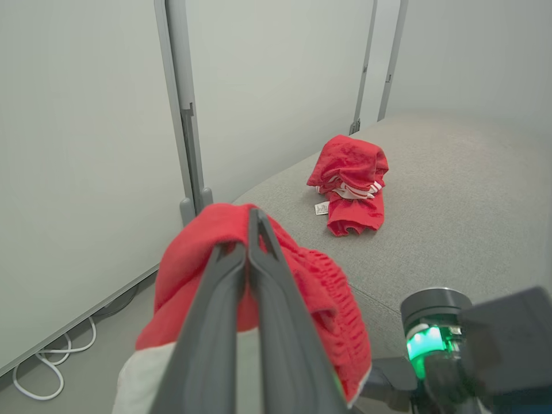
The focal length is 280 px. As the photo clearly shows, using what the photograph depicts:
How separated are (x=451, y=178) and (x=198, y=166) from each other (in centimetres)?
62.8

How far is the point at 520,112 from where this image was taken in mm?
1095

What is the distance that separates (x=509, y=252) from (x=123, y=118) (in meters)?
0.75

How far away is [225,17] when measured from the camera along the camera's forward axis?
0.68 meters

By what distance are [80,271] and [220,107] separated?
1.799 feet

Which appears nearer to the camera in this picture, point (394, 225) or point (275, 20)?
point (394, 225)

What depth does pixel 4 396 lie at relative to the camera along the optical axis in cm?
55.3

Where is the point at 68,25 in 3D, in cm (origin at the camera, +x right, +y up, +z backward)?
(-35.7, 31.5, -43.5)

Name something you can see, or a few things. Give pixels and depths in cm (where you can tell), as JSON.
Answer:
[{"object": "grey seat", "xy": [467, 201], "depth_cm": 56.2}, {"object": "red garment", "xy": [311, 276]}]

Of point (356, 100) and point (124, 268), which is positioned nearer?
point (124, 268)

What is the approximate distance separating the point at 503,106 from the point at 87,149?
142.4cm

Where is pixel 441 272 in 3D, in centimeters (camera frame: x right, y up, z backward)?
(23.5, -9.2, -41.7)

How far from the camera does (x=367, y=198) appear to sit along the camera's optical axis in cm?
51.9

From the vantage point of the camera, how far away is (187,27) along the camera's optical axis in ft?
2.00

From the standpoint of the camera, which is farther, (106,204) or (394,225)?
(106,204)

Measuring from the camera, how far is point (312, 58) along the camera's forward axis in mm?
1040

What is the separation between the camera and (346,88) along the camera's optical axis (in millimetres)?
1350

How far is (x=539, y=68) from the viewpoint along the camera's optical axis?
3.282ft
